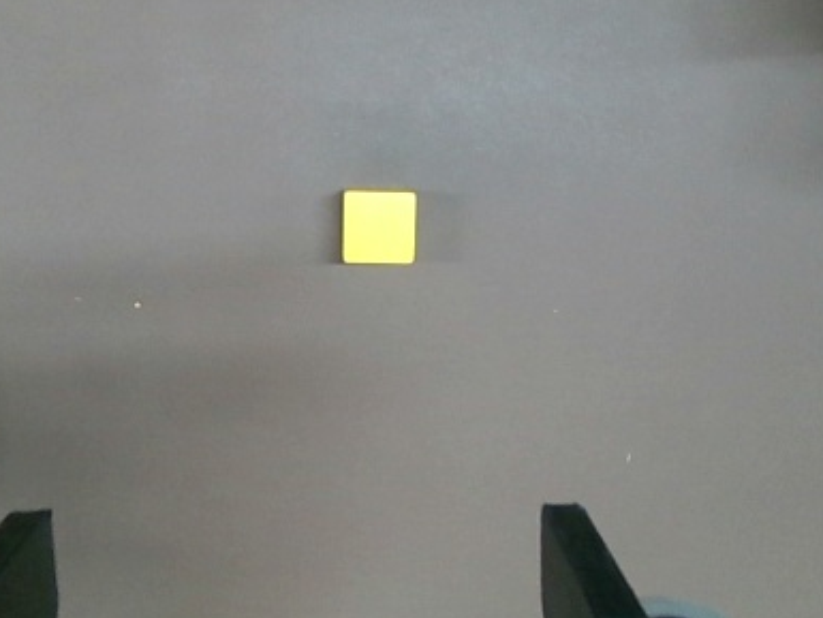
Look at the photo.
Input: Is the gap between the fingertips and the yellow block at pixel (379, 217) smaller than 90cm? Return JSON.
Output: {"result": true}
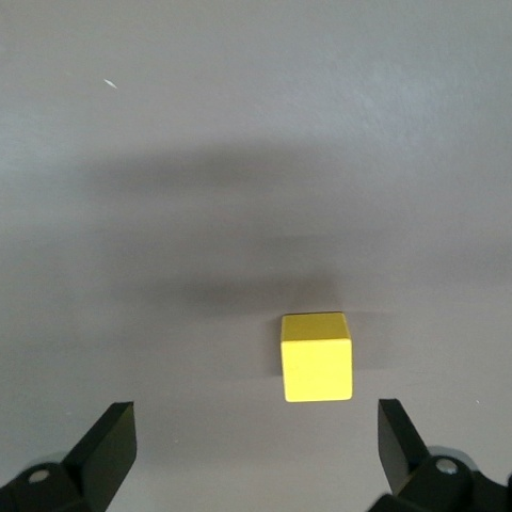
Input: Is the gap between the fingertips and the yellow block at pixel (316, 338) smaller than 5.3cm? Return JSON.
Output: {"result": false}
